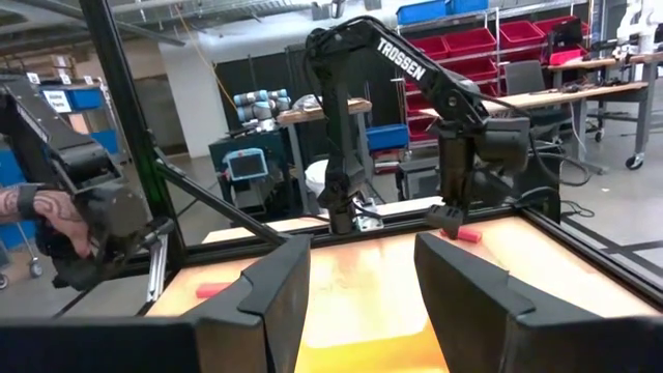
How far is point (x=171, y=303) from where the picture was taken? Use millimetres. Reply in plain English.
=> From the viewpoint of this photo, point (x=171, y=303) is 586mm away.
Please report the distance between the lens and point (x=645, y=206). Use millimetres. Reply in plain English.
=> Along the camera's viewing axis, point (x=645, y=206) is 2265mm out.
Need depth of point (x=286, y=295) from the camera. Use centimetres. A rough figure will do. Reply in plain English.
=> Seen from the camera, point (x=286, y=295) lies at a depth of 7cm.
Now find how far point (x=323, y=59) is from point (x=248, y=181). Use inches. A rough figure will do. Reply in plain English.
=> Taking depth into account, point (x=248, y=181) and point (x=323, y=59) are 88in apart.
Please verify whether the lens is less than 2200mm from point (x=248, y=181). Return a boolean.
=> False
